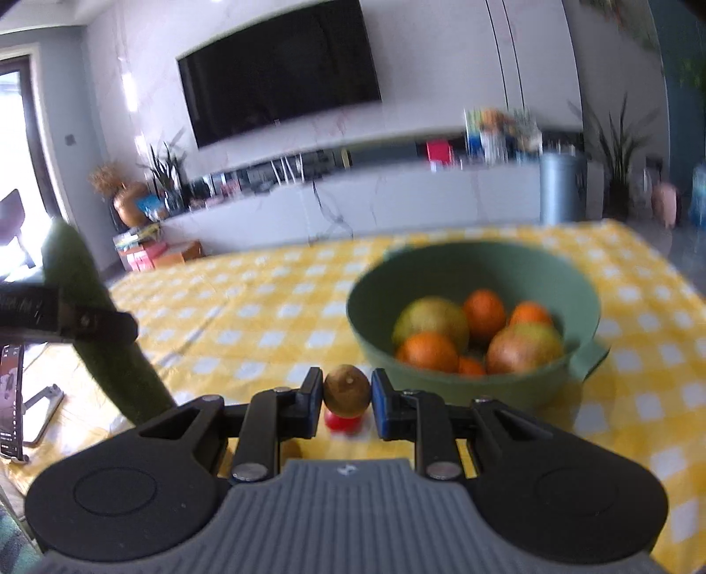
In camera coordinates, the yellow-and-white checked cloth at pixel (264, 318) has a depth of 41 cm.
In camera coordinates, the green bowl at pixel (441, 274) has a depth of 32 cm.
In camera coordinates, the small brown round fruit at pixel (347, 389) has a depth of 13 cm.
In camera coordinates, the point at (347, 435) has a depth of 24 cm.
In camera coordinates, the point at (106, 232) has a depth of 225 cm.
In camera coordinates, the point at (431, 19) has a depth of 127 cm.
